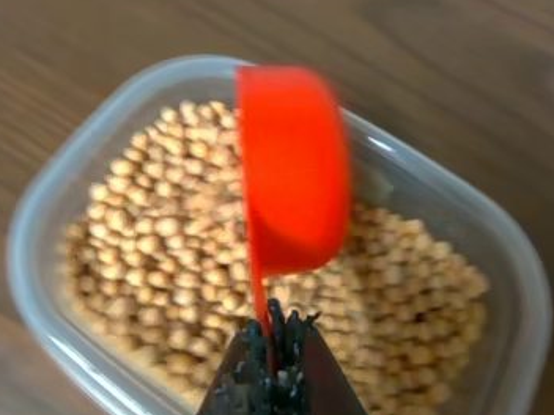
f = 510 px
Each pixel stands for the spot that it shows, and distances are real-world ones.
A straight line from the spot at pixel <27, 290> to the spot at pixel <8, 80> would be 14.9 cm long.
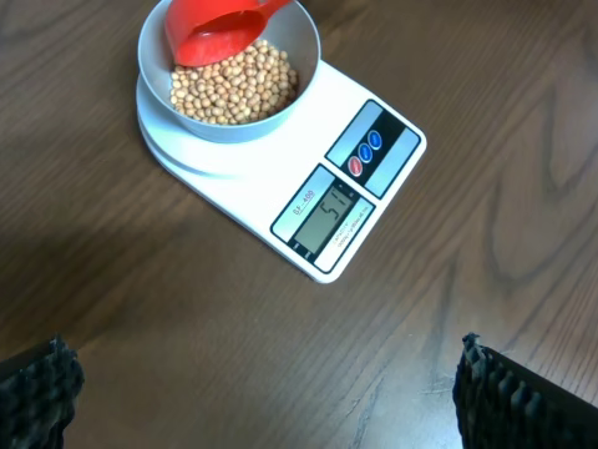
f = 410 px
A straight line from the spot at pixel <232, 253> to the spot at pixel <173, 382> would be 10.1 cm long.
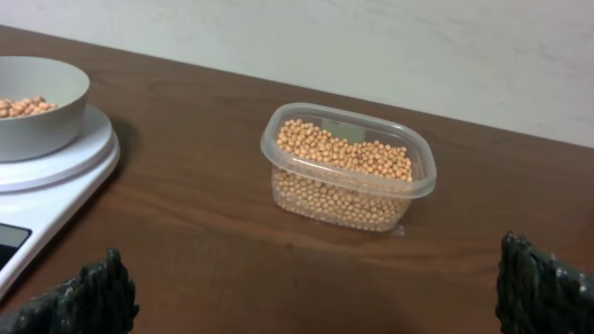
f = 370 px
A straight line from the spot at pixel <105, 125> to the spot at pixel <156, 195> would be 8.6 cm long.
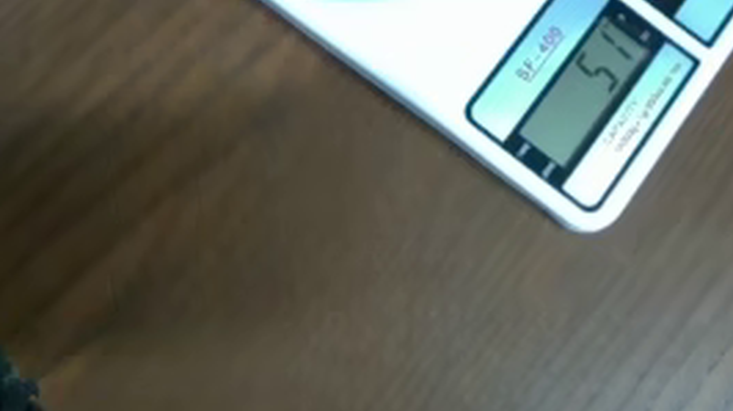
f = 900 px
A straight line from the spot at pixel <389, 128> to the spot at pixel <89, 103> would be 10.6 cm long.
